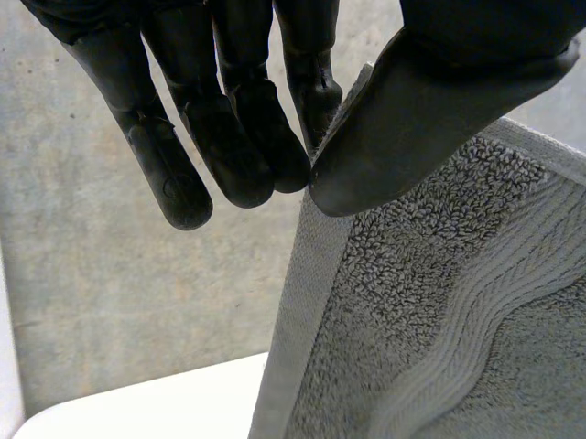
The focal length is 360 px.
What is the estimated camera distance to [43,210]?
623 millimetres

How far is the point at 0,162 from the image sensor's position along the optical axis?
0.575m

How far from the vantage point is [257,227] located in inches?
30.45
